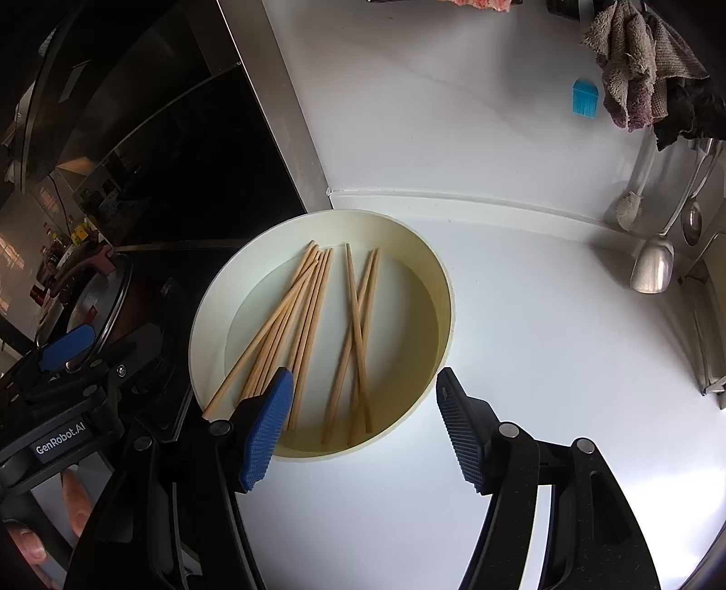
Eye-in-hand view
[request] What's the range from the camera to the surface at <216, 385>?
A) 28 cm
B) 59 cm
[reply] A) 28 cm
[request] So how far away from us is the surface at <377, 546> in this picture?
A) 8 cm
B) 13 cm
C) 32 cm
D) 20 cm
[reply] D) 20 cm
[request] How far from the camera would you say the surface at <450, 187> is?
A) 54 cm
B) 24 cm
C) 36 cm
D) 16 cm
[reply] C) 36 cm
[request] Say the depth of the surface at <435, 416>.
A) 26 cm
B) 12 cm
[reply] A) 26 cm
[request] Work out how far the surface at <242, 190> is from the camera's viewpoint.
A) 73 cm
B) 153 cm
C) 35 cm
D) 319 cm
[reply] C) 35 cm
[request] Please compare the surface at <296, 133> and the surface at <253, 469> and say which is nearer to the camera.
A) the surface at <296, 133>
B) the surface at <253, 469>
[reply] B) the surface at <253, 469>
